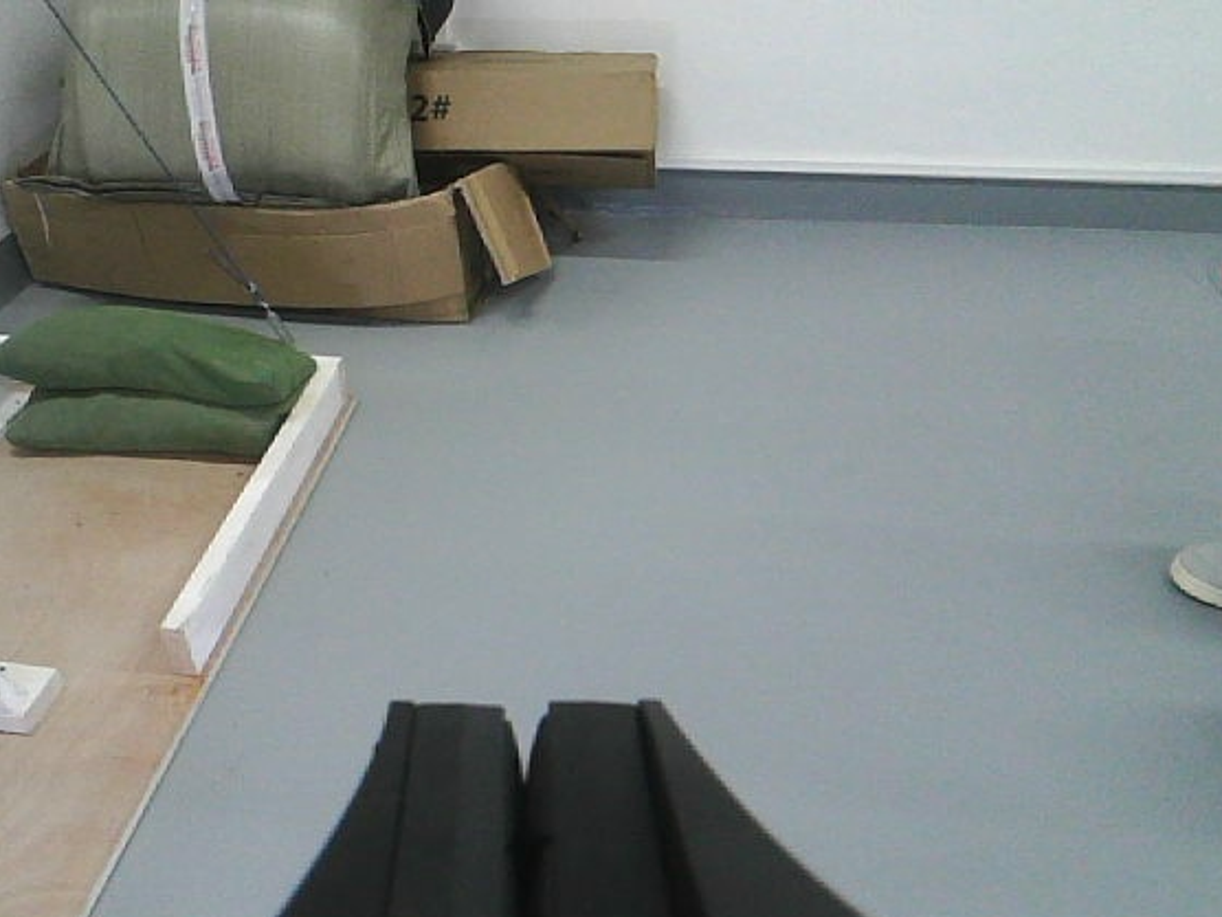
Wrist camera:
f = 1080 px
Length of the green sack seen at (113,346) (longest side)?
46 cm.
